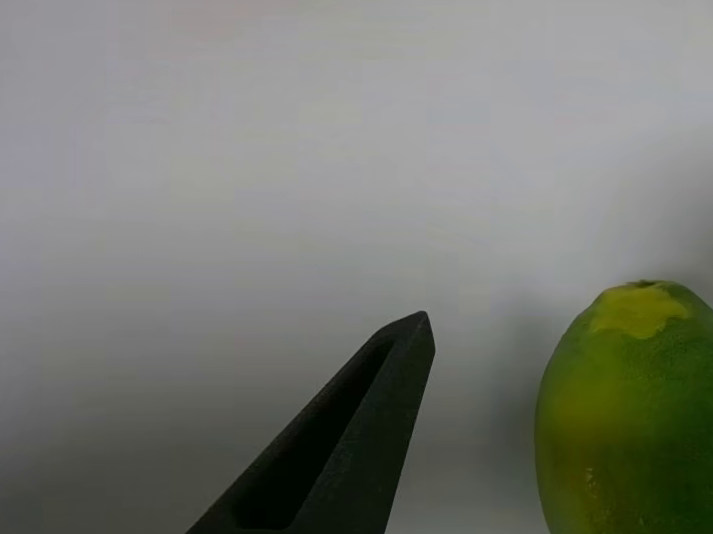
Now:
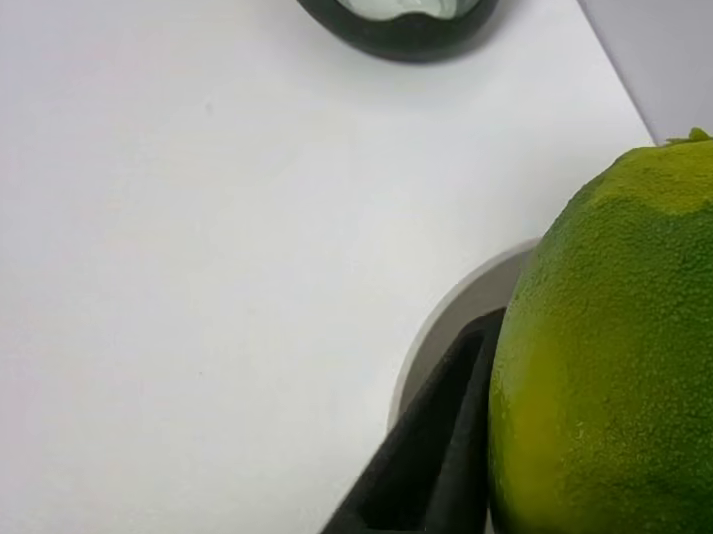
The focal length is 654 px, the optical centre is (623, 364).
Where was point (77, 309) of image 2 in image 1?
out of view
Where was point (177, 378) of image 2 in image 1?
out of view
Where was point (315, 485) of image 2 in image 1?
out of view
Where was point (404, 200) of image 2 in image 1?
out of view
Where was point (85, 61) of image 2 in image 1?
out of view
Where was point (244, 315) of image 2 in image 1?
out of view
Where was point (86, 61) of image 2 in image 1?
out of view
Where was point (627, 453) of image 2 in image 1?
moved
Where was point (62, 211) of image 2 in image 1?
out of view
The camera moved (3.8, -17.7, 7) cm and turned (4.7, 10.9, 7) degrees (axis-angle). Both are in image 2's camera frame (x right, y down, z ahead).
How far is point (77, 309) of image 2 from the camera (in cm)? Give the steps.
In image 1: out of view, so can't triangulate
Depth by eye ≈ 19.3 cm
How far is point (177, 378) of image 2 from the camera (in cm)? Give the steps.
In image 1: out of view, so can't triangulate
Depth by eye ≈ 19.8 cm
